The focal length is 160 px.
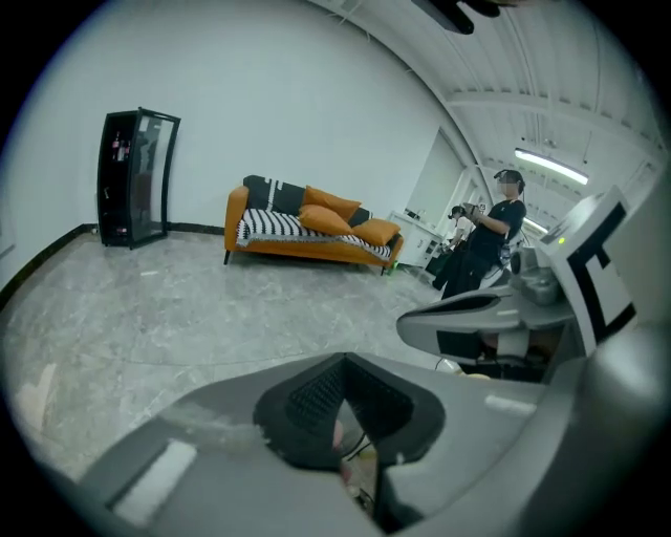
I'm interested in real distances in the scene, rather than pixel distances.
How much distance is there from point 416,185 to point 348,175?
1.38 metres

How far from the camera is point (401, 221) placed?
2118mm

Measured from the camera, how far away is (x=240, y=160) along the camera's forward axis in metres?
1.11

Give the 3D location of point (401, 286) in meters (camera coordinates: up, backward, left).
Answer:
(-0.148, -1.878, -0.736)

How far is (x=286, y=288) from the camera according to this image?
3.568ft

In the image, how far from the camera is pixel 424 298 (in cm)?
183.4

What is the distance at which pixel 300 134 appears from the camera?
3.939 feet

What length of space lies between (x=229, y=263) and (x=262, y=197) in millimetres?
694

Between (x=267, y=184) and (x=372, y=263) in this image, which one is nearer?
(x=267, y=184)

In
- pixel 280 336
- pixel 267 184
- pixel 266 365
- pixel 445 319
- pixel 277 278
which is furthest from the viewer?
pixel 267 184

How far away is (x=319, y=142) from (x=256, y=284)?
4.874 feet

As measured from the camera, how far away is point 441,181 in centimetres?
251.5

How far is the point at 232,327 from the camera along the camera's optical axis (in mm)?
667

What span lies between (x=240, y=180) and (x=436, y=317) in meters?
1.76

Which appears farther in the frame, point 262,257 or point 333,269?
point 333,269

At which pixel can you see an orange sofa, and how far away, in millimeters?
(309, 226), 1061 millimeters

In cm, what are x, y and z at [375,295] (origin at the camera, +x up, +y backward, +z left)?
(-19.4, -147.4, -32.8)

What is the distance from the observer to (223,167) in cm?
107.1
